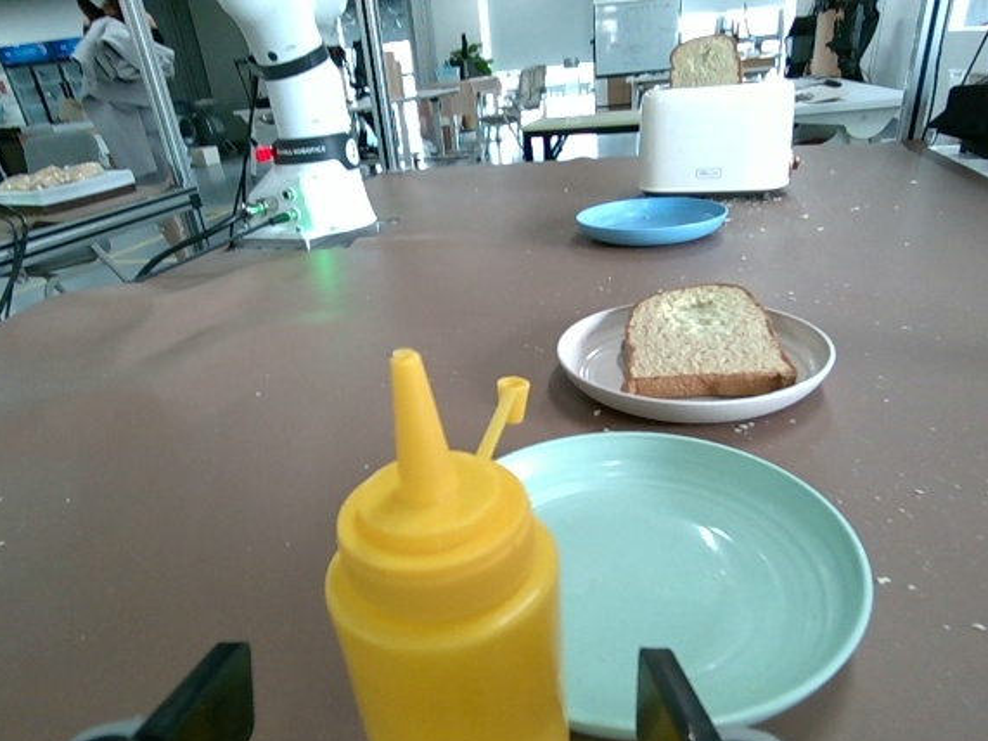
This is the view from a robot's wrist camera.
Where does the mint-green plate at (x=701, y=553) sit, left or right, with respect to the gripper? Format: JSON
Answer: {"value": "right"}
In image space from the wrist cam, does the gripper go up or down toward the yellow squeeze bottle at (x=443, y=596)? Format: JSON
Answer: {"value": "up"}
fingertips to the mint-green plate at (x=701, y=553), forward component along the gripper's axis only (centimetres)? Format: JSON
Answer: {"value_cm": 16.0}
